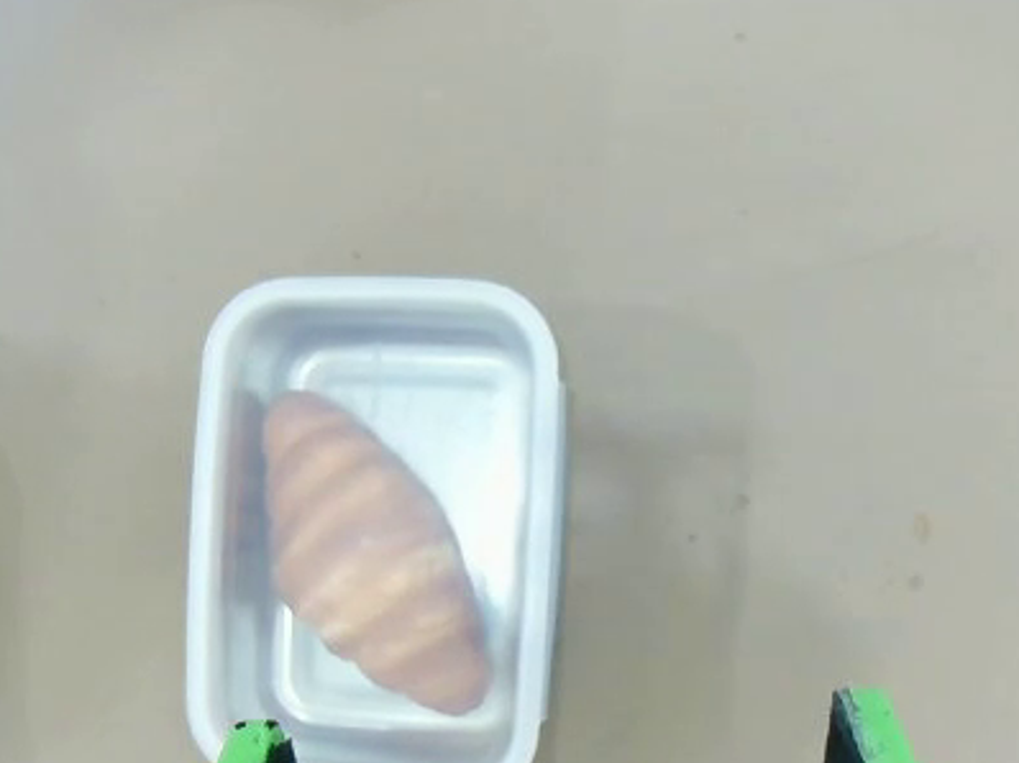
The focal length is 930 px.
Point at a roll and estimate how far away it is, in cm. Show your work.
Location: (372, 551)
Endpoints: (264, 446), (485, 689)
Size in pixels = sqrt((485 - 264)^2 + (689 - 446)^2) = 328 px
Physical size ≈ 13.2 cm
Distance from the camera = focal length * physical size / size in pixels = 930 * 13.2 / 328 = 37.4 cm
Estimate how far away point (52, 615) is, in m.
0.397
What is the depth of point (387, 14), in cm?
38.7
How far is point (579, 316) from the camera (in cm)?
38.4
